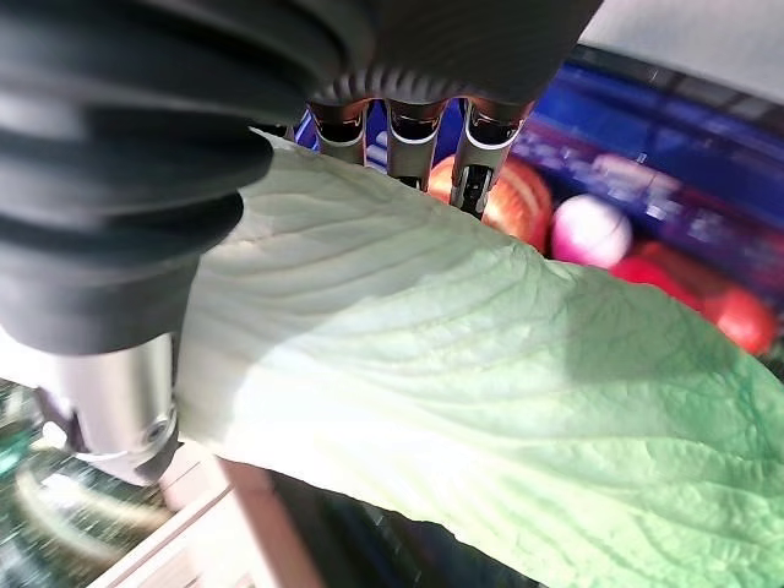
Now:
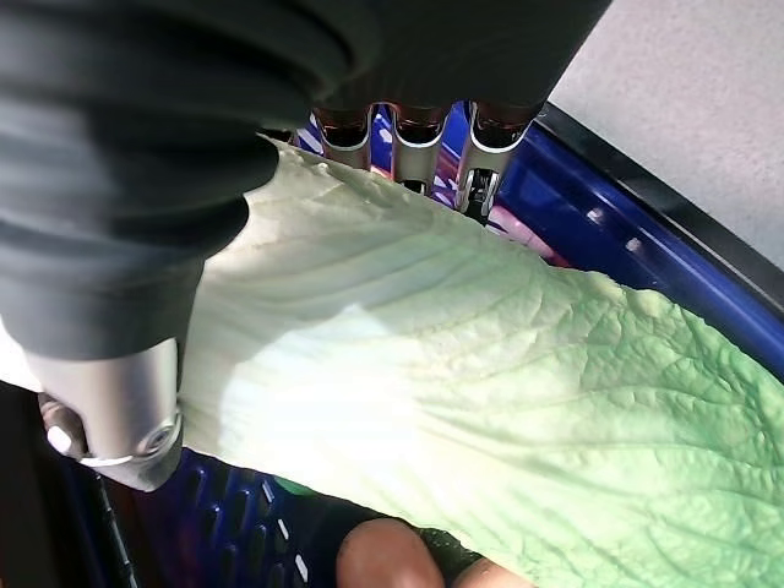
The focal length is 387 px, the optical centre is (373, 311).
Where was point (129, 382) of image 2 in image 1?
on the gripper
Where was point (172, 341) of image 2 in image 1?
on the gripper
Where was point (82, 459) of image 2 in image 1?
on the gripper
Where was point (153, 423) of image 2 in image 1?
on the gripper
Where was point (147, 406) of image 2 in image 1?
on the gripper
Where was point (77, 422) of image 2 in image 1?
on the gripper
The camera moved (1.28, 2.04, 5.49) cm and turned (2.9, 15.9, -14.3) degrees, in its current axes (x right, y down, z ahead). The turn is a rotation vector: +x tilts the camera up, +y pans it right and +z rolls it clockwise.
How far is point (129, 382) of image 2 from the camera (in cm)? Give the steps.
Same point in image 1: it moves with the camera, so can't triangulate
Depth: about 6.4 cm
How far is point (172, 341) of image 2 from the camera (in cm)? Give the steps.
Same point in image 1: it moves with the camera, so can't triangulate
Depth: about 6.8 cm
